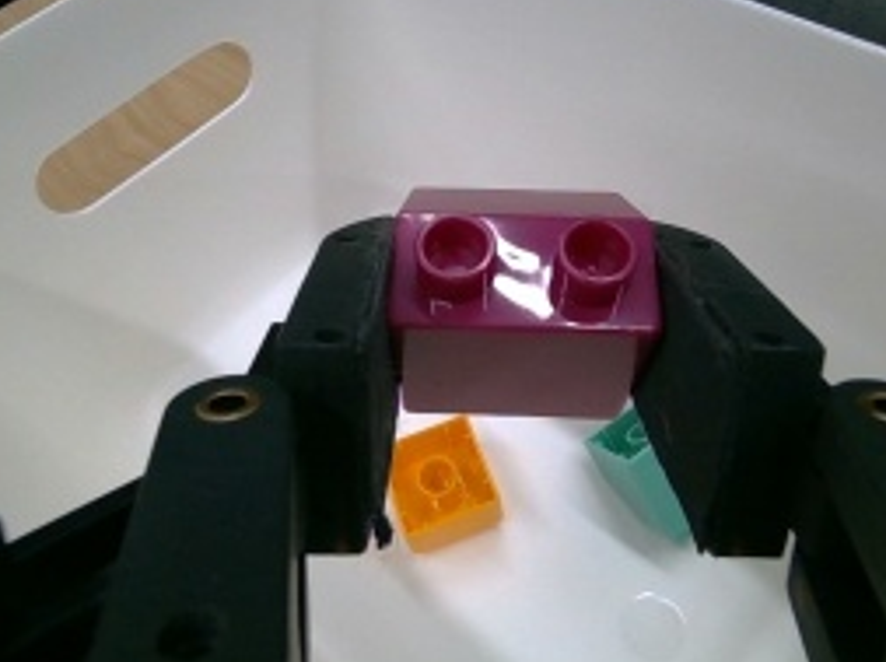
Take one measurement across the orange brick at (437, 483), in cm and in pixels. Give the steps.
Real span ≈ 3.8 cm
Edge pixels: (417, 431), (461, 541)
Apparent span = sqrt((461 - 417)^2 + (541 - 431)^2) = 118 px
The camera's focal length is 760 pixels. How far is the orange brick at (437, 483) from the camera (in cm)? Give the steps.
Distance from the camera = focal length * real span / apparent span = 760 * 3.8 / 118 = 24.5 cm
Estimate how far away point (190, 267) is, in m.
0.290
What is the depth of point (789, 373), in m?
0.073
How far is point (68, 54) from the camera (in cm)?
22.2
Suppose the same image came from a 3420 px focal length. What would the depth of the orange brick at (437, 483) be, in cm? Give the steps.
Distance from the camera = focal length * real span / apparent span = 3420 * 3.8 / 118 = 110.1 cm
